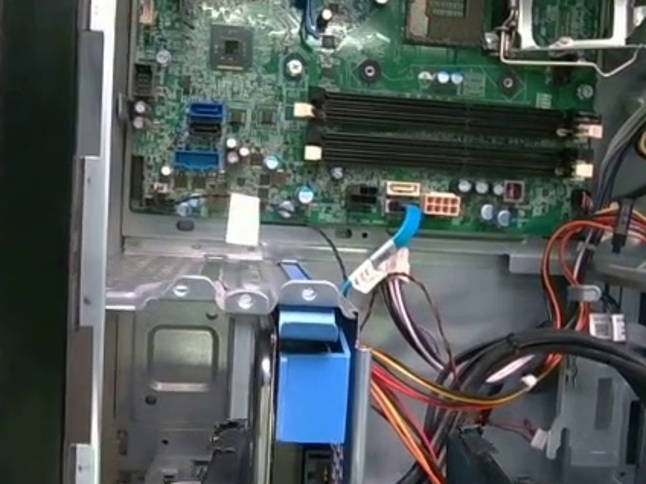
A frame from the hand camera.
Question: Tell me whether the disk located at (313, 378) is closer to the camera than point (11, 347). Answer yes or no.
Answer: no

